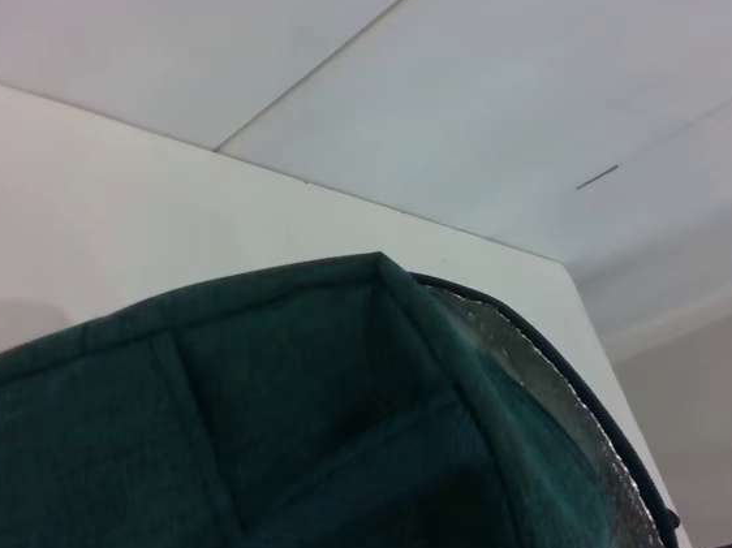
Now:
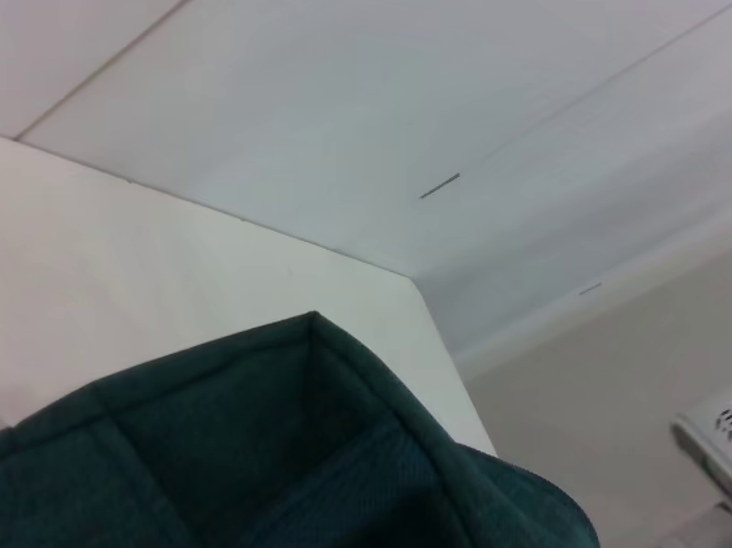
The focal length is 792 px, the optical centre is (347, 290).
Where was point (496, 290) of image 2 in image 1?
[652, 276]
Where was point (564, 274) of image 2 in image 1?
[727, 260]
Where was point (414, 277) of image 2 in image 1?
[567, 264]
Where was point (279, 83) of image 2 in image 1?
[445, 94]
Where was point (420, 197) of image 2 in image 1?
[575, 189]
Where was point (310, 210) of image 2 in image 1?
[466, 202]
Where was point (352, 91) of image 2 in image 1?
[514, 97]
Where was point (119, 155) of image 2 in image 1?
[298, 160]
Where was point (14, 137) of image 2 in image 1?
[214, 149]
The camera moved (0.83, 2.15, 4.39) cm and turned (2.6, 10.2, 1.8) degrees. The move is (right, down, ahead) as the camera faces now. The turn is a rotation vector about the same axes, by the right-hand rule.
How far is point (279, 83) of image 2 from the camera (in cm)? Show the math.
In image 1: (445, 94)
Lens distortion: small
Without the rotation = (445, 94) rotated by (-2.6, -10.2, -1.8) degrees = (298, 132)
Disparity in y = 132 − 83 = 49 px
Pixels from centre = 132 − 290 = -158 px
Depth = (focal length × move down − pixels from centre × move ahead) / disparity = (792 × 2.15 − (-158) × 4.39) / 49 = (1702.8 − (-693.62)) / 49 = 2396.42 / 49 = 48.9 cm
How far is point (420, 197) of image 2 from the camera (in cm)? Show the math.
In image 1: (575, 189)
Lens distortion: small
Without the rotation = (575, 189) rotated by (-2.6, -10.2, -1.8) degrees = (425, 224)
Disparity in y = 224 − 197 = 27 px
Pixels from centre = 224 − 290 = -66 px
Depth = (focal length × move down − pixels from centre × move ahead) / disparity = (792 × 2.15 − (-66) × 4.39) / 27 = (1702.8 − (-289.74)) / 27 = 1992.54 / 27 = 73.8 cm
